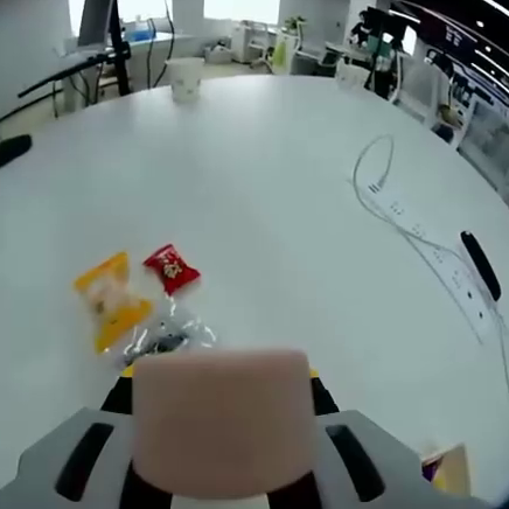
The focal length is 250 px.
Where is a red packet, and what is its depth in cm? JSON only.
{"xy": [172, 266], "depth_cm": 18.8}
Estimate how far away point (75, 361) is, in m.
0.15
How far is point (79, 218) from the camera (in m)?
0.23
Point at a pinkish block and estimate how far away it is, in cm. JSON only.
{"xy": [222, 420], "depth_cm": 5.4}
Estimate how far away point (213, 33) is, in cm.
344.2
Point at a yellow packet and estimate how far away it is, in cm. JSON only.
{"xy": [112, 299], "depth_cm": 15.7}
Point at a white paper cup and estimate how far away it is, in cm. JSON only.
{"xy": [185, 77], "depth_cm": 39.2}
